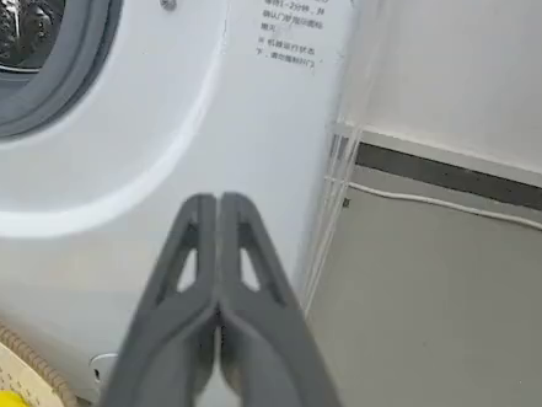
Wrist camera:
Q: Let me know the depth of pixel (168, 27).
A: Roughly 32.2 cm
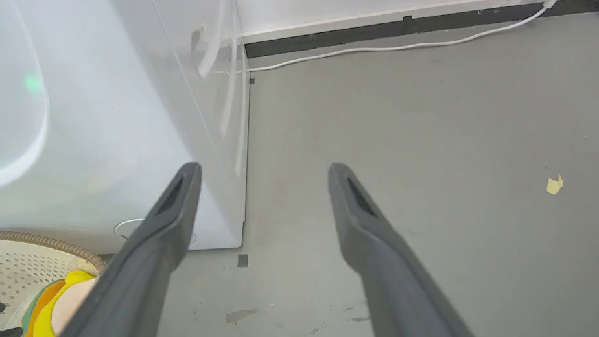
Q: Let me know the depth of pixel (198, 104).
A: Roughly 32.5 cm
